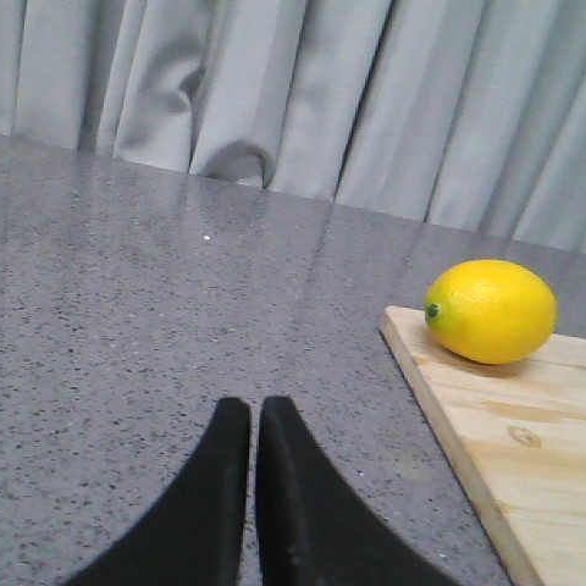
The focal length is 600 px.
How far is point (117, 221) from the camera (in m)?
0.52
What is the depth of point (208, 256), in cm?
49.4
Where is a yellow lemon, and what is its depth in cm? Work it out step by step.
Position in the image: (491, 310)
Edge pixels: (425, 311), (556, 311)
Apparent size = 556 - 425 = 131 px
Physical size ≈ 7.9 cm
Depth = focal length · physical size / apparent size = 600 · 7.9 / 131 = 36.2 cm
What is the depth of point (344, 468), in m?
0.29
